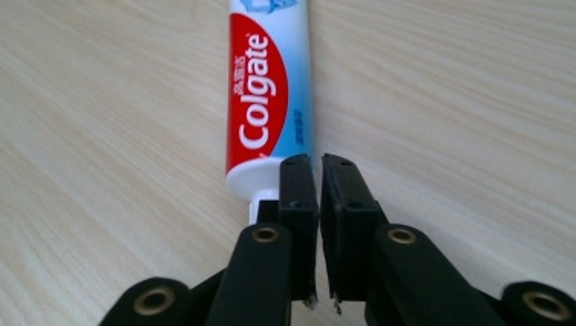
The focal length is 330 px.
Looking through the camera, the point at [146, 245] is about 15.5 centimetres away.
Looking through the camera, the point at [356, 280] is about 7.6 centimetres away.
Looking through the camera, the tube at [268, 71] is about 15.1 centimetres away.
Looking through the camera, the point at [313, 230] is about 7.4 centimetres away.
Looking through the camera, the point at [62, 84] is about 20.9 centimetres away.
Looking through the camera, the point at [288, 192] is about 8.1 centimetres away.
